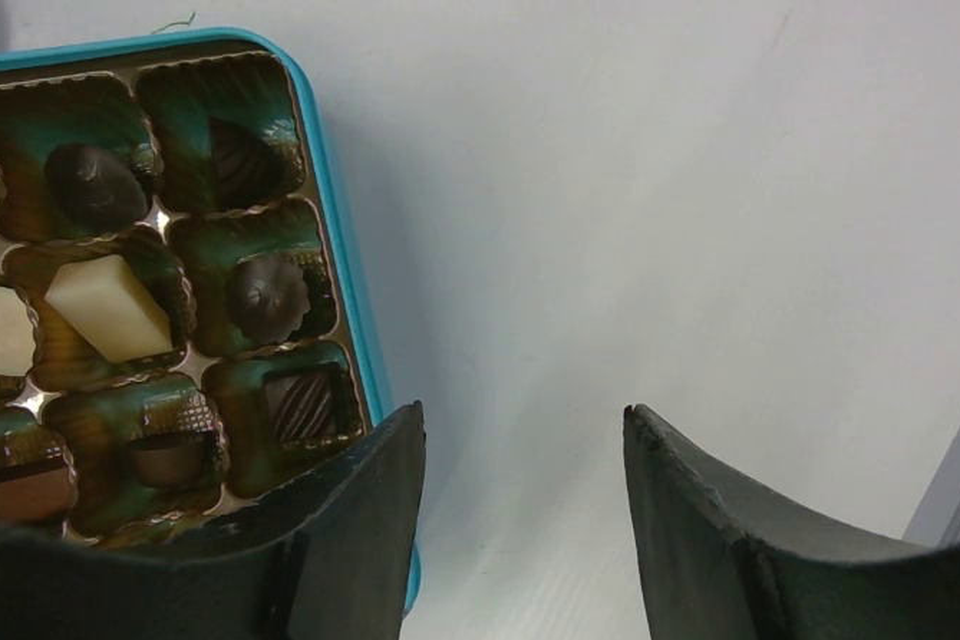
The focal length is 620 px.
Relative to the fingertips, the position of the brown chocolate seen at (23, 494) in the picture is lower.
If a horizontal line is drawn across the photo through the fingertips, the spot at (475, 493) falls below it.
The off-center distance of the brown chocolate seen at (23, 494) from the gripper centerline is 13.9 centimetres to the left.
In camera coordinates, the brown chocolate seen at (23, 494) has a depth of 17.1 centimetres.
